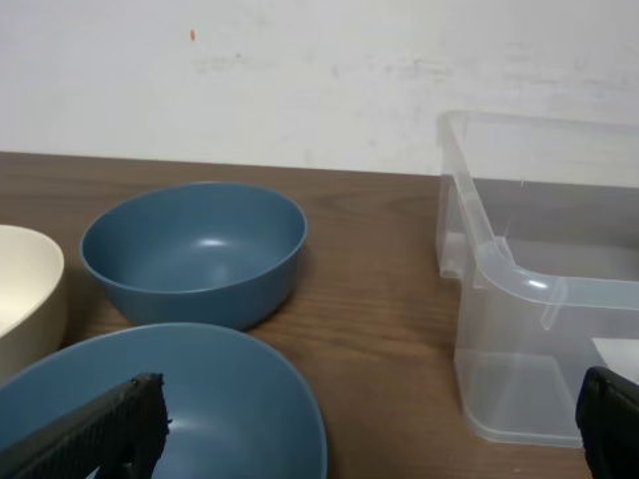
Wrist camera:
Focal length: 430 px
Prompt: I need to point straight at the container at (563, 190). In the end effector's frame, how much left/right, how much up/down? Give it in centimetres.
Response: Right 20.4 cm, down 7.6 cm.

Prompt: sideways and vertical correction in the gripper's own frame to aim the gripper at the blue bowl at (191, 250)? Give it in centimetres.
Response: Left 16.1 cm, down 11.3 cm.

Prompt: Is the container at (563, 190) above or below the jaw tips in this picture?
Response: Above.

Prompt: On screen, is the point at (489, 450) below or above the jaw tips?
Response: Below.

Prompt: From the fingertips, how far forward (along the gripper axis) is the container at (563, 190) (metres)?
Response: Roughly 0.348 m.

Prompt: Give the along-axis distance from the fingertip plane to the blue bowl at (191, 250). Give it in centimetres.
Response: Roughly 28.5 cm.

